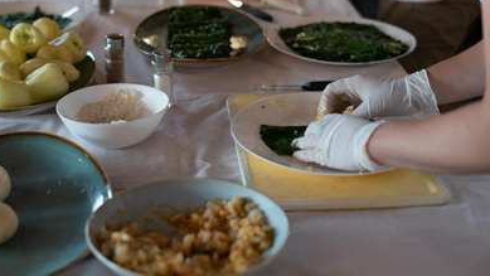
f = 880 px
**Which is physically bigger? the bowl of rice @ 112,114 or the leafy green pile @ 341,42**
leafy green pile

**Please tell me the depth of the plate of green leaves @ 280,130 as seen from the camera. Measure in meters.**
1.33

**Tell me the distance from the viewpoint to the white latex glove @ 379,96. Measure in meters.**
1.34

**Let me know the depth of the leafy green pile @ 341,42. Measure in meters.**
1.62

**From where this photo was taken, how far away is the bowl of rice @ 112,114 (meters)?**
1.32

